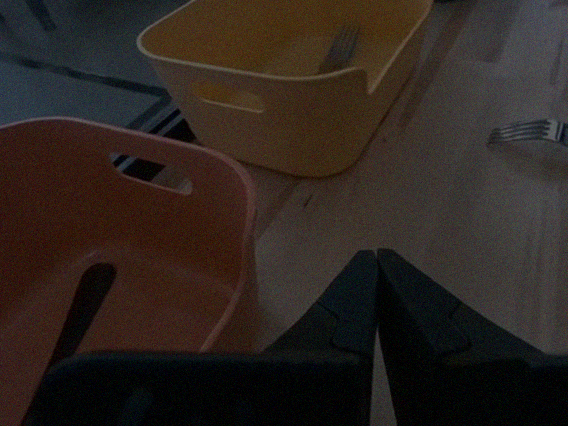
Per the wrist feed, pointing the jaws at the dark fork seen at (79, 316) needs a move down.
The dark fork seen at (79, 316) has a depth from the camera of 20.3 cm.
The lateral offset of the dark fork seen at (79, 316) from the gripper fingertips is 13.9 cm to the left.
